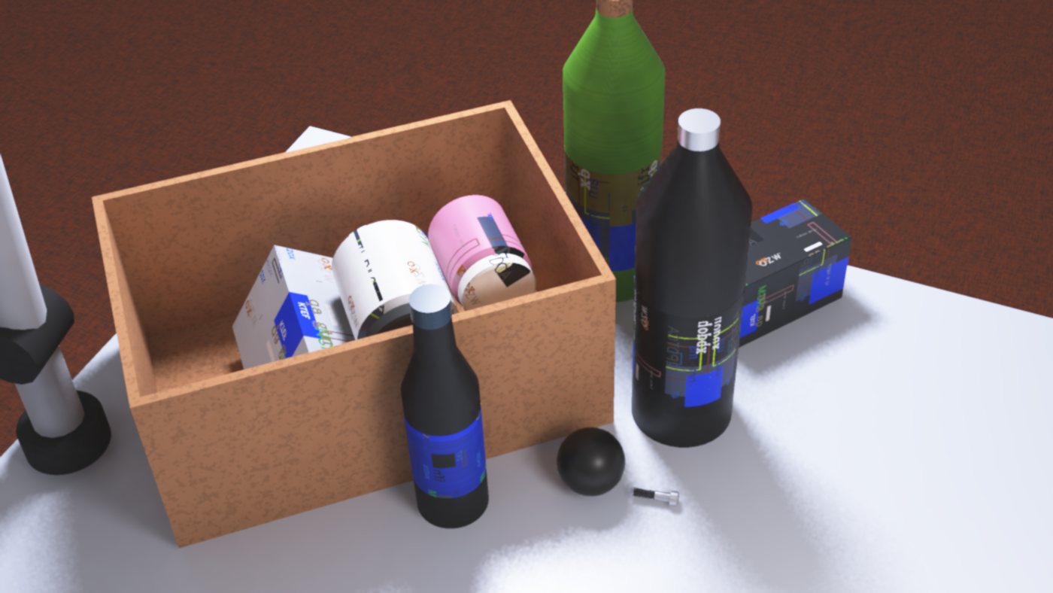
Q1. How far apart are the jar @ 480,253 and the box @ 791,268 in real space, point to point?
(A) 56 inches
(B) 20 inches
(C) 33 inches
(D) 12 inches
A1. D

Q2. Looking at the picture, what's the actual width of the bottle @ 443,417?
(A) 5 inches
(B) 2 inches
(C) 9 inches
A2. B

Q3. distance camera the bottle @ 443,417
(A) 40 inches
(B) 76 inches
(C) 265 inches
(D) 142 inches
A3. A

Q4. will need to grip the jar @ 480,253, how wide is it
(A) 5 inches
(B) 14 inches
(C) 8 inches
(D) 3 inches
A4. D

